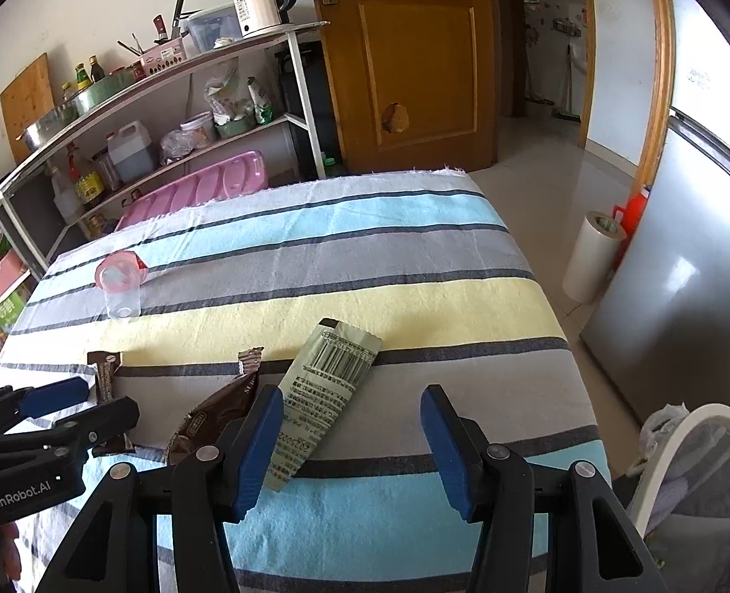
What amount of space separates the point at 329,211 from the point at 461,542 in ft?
0.77

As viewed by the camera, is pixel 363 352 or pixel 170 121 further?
pixel 170 121

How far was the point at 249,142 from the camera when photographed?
1054mm

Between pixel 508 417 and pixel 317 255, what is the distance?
15.3 cm

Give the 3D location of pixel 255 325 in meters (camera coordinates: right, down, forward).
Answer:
(-0.063, 0.016, 0.171)

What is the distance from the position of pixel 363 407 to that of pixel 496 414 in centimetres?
5.9

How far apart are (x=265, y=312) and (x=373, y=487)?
116 mm

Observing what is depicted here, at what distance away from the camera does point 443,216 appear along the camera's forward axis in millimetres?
225

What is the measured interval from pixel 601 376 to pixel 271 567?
2.720 ft

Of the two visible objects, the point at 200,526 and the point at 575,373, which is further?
the point at 575,373

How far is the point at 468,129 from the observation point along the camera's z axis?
3.925 feet

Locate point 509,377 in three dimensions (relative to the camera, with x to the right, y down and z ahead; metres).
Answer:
(0.068, 0.037, 0.132)

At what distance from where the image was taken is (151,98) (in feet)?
2.66

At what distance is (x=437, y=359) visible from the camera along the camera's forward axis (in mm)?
143

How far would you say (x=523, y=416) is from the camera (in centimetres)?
11.8

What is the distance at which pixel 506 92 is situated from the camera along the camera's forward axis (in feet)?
6.58

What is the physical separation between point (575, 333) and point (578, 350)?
58mm

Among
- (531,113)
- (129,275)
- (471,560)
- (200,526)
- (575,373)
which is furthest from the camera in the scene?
(531,113)

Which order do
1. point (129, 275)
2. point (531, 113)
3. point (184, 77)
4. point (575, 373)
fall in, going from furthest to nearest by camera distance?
point (531, 113) → point (184, 77) → point (129, 275) → point (575, 373)

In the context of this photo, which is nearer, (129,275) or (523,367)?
(523,367)

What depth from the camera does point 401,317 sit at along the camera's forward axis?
0.536ft

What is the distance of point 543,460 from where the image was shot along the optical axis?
0.10 meters

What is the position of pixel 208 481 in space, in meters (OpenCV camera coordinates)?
(-0.039, 0.046, 0.061)
